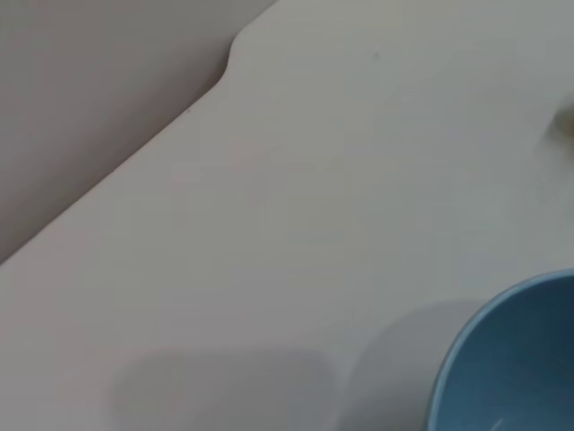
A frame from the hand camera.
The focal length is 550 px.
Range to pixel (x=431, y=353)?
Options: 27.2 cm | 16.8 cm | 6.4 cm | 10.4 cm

27.2 cm

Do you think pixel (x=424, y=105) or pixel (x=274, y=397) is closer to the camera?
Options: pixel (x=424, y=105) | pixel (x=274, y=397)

pixel (x=274, y=397)

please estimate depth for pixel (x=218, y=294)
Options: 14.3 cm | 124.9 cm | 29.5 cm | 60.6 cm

29.5 cm

